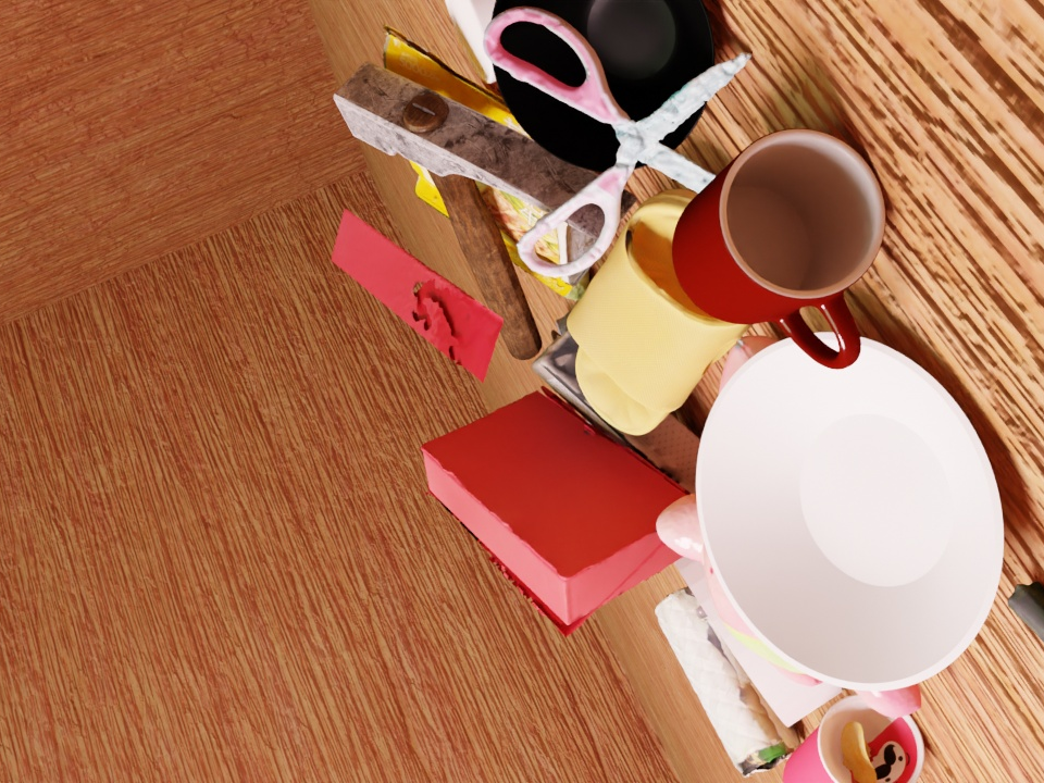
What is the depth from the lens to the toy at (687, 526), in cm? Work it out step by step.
Opposite edges: (739, 341), (897, 718)
Real span across the view ≈ 24.4 cm
Span in pixels = √((897 - 739)² + (718 - 341)²) = 409 px
Focal length ≈ 1000 px
Distance = focal length · real span / span in pixels = 1000 · 24.4 / 409 = 59.7 cm
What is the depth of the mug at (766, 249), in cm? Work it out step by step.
Opposite edges: (823, 133), (823, 366)
Real span across the view ≈ 10.7 cm
Span in pixels = 366 - 133 = 233 px
Distance = focal length · real span / span in pixels = 1000 · 10.7 / 233 = 45.9 cm
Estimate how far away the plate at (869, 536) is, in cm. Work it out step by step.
Opposite edges: (864, 340), (862, 687)
Real span across the view ≈ 17.3 cm
Span in pixels = √((864 - 862)² + (687 - 340)²) = 347 px
Distance = focal length · real span / span in pixels = 1000 · 17.3 / 347 = 49.9 cm
